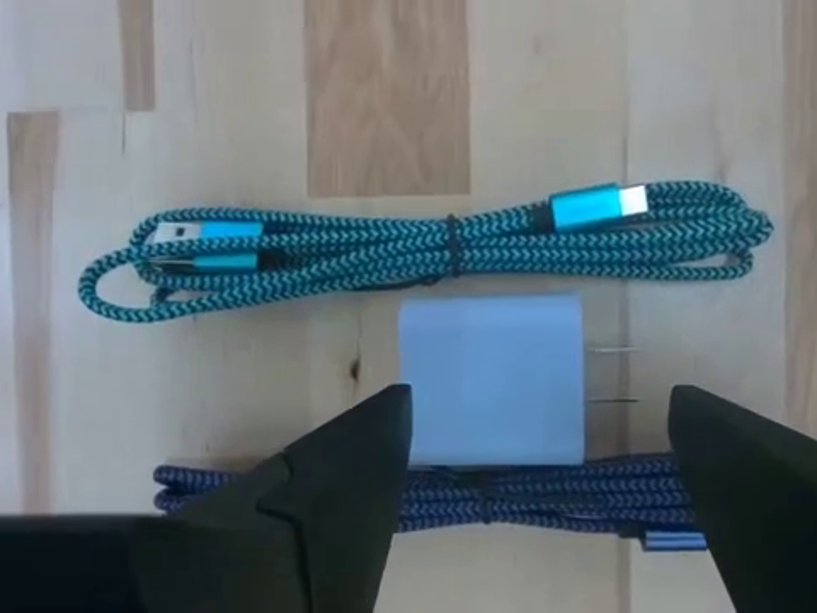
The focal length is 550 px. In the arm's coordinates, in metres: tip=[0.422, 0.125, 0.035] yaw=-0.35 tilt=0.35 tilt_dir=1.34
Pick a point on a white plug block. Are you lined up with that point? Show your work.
White plug block: pixel (492, 378)
Spot straight below the gripper: (539, 389)
Offset right in the image ≈ -0.011 m
Offset up in the image ≈ 0.003 m
Image right, in the arm's axes = (cos(yaw), sin(yaw)) = (cos(-0.35), sin(-0.35)) = (0.939, -0.343)
Image up, in the arm's axes = (-sin(yaw), cos(yaw)) = (0.343, 0.939)
Move = offset right * image right + offset up * image up = -0.011 * (0.939, -0.343) + 0.003 * (0.343, 0.939) = (-0.009, 0.007) m
Target = tip + move = (0.422, 0.125) + (-0.009, 0.007) = (0.413, 0.132) m
Length of the move = sqrt((-0.009)^2 + 0.007^2) = 0.011 m
Lined up (within 0.02 m)? 0.011 < 0.02, so yes
